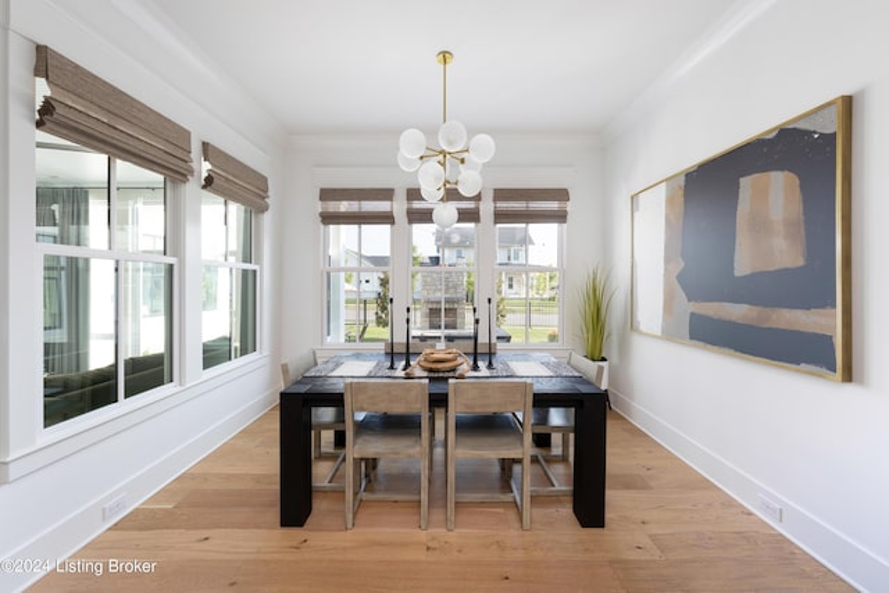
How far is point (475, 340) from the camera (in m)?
2.798
